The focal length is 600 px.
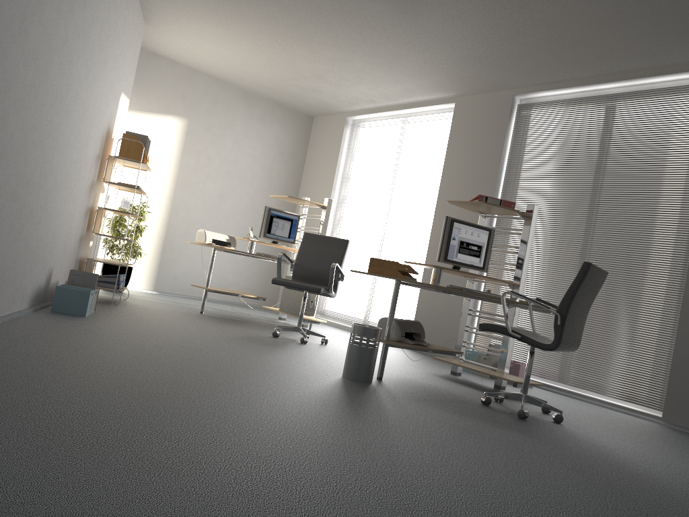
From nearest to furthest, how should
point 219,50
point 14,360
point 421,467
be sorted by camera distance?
point 421,467 < point 14,360 < point 219,50

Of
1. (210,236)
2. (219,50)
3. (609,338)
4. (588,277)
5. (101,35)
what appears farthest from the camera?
(219,50)

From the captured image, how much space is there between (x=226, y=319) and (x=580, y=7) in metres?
4.32

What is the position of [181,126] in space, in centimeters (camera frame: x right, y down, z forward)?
(-214, -173, 782)

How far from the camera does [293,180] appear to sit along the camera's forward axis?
9.02m

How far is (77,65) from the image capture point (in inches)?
166

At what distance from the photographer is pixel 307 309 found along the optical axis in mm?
6767

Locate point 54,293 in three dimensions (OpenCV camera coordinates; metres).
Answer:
(-2.38, 0.28, 4.88)

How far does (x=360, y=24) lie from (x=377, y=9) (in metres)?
0.39

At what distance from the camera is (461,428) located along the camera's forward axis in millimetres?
3139

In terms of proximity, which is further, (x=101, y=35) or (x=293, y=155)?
(x=293, y=155)

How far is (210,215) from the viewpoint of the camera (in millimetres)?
8214

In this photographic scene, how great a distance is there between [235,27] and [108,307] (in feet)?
10.2

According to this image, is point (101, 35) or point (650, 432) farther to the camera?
point (101, 35)

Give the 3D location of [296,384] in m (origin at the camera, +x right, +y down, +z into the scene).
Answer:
(-0.28, 0.73, 3.47)

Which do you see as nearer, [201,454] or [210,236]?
[201,454]

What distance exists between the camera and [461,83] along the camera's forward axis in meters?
6.53

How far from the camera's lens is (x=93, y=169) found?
5418 millimetres

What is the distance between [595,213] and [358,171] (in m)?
3.68

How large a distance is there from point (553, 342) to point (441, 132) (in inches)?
157

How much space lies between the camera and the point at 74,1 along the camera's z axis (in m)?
3.83

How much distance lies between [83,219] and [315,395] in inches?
129

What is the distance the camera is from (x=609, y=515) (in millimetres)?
2151
